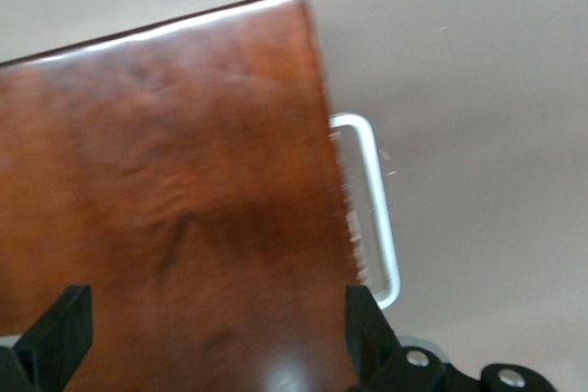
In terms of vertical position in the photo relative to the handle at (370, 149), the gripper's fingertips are further down.
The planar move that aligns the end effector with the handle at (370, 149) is 5.8 inches right and 0.6 inches up.
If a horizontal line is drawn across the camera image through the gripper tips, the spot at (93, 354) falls below it.
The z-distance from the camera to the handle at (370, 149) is 19.0 inches.
